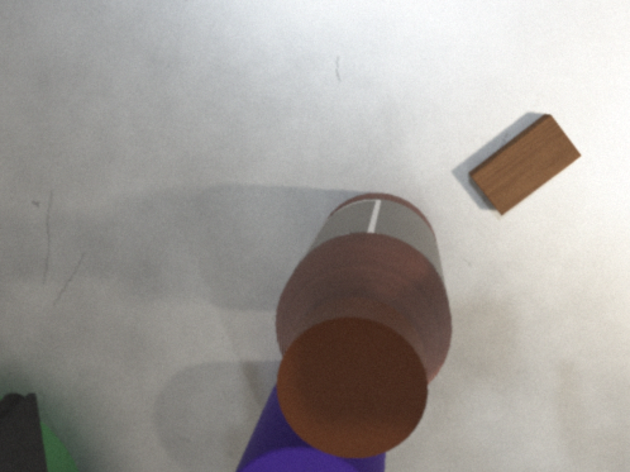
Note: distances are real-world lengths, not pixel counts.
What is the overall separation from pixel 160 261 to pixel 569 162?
0.150m

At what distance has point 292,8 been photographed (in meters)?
0.238

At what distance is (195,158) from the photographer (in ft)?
0.831

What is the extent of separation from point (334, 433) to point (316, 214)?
12.2 cm

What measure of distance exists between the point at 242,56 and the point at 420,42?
6.1 cm

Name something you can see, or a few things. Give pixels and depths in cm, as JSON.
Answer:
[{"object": "bottle", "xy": [363, 328], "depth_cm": 13.4}, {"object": "block", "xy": [525, 163], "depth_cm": 22.8}]

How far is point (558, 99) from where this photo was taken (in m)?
0.233

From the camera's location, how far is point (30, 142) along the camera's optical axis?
26.0 cm

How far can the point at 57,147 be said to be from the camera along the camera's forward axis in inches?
10.20

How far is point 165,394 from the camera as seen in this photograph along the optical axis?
10.79 inches

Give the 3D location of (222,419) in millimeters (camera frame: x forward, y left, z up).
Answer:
(273, 36, -72)

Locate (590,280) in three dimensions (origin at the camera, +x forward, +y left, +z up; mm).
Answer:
(244, -98, -16)

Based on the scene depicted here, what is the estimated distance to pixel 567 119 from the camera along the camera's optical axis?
0.234m

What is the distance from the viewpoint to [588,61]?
0.753 feet
